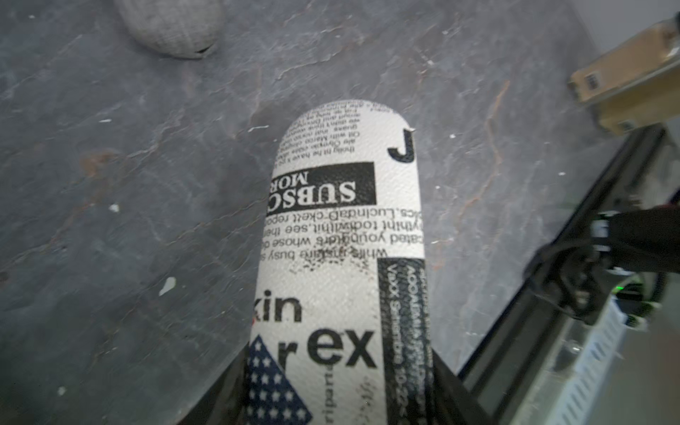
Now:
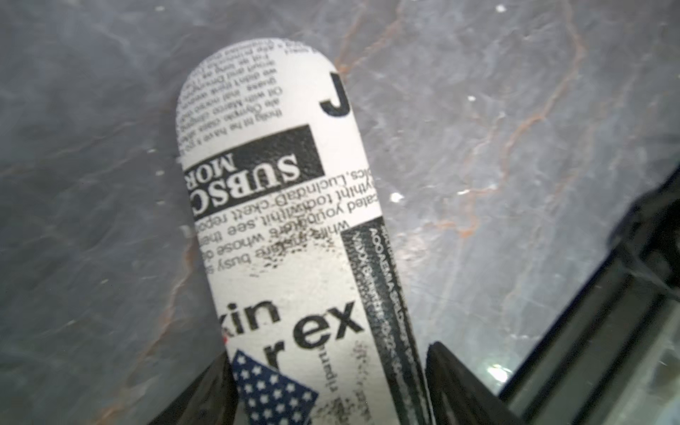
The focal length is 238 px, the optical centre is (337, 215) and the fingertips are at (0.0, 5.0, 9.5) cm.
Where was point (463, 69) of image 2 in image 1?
[432, 171]
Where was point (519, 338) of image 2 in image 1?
[471, 334]
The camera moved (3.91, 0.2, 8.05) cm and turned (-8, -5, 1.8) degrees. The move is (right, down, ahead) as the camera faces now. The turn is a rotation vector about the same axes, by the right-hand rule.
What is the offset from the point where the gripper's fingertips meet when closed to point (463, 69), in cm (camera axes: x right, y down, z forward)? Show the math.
In image 1: (432, 171)
Lens distortion: small
With the camera's turn undone = (432, 171) rotated by (8, 5, -1.8) degrees = (459, 129)
Shift in y = 129 − 69 = 60 px
Pixels from centre = 129 − 215 = -86 px
Depth = (focal length × move down − pixels from centre × move ahead) / shift = (238 × 0.2 − (-86) × 8.05) / 60 = (47.6 − (-692.3)) / 60 = 739.9 / 60 = 12.3 cm
Right of the camera ≈ 6.5 cm
Down from the camera ≈ -7.0 cm
From the fingertips = (right, down, depth) − fingertips = (6.5, -7.0, 12.3) − (0.0, 5.0, 9.5) = (6.5, -12.0, 2.8) cm
Between the fingers? no
